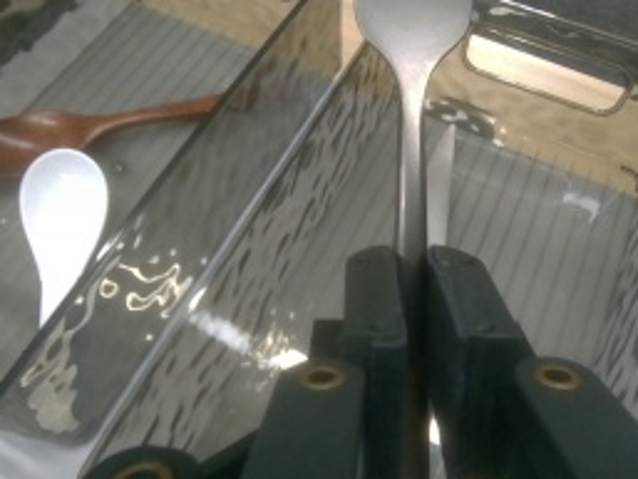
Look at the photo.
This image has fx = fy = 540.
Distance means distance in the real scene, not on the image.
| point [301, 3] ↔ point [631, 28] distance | 130.7 cm. |
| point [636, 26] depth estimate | 124.7 cm. |
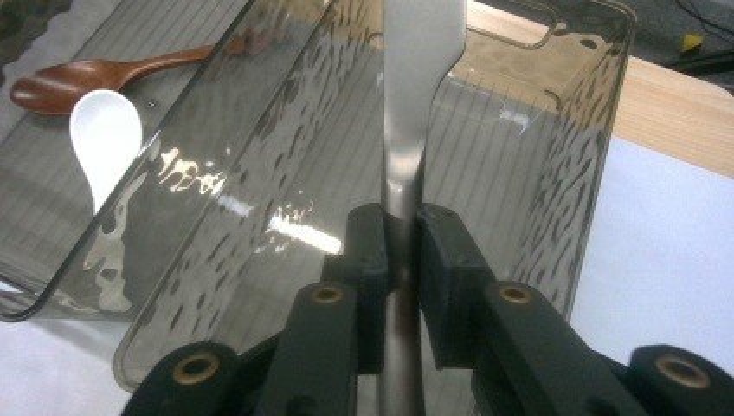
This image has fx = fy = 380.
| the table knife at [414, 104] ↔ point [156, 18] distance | 29.1 cm. |
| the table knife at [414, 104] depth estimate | 8.1 cm. |
